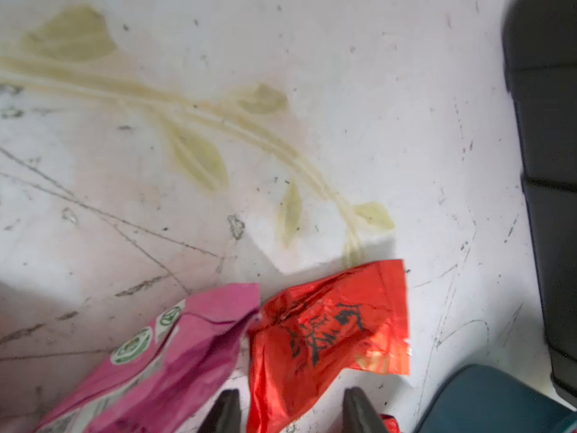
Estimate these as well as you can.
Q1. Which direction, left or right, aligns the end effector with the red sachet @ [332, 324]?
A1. right

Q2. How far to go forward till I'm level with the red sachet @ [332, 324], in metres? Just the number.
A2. 0.044

